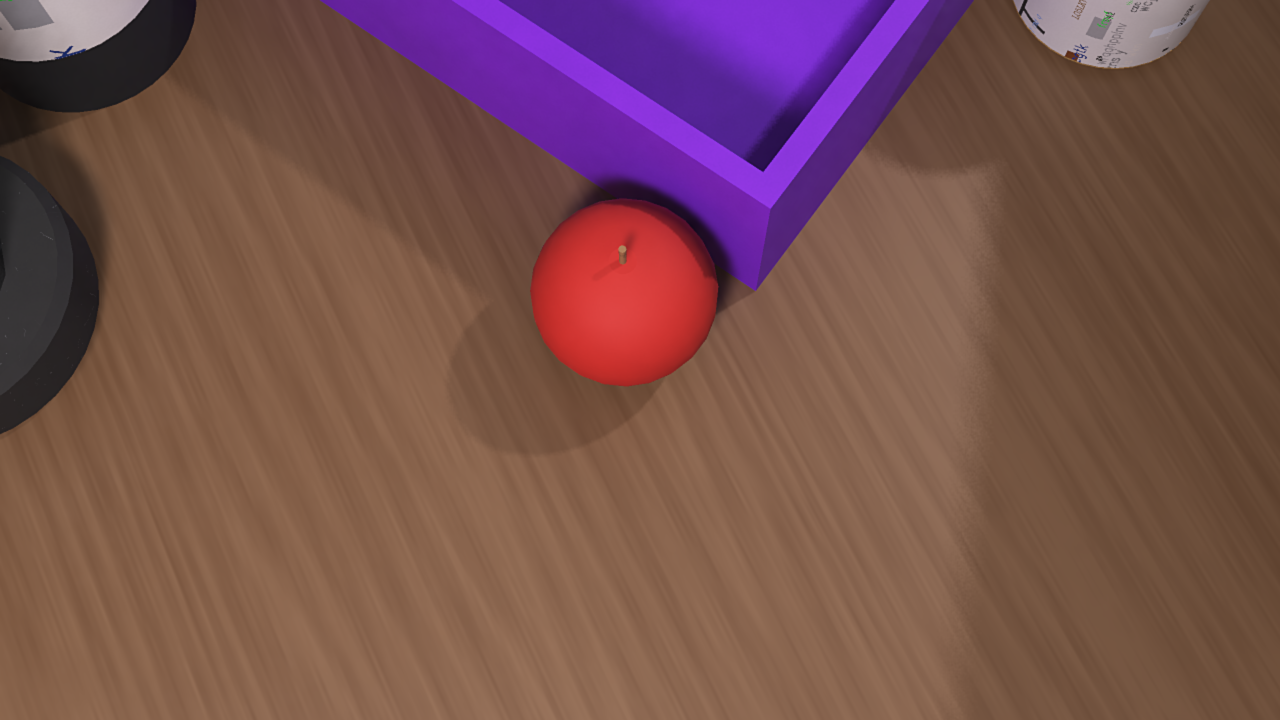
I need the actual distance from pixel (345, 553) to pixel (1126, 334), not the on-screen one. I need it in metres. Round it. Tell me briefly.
The segment joining pixel (345, 553) and pixel (1126, 334) has a length of 0.29 m.
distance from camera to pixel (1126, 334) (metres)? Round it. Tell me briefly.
From the viewpoint of this photo, pixel (1126, 334) is 0.57 m away.
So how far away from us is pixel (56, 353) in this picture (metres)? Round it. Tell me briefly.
The estimated depth of pixel (56, 353) from the camera is 0.55 m.
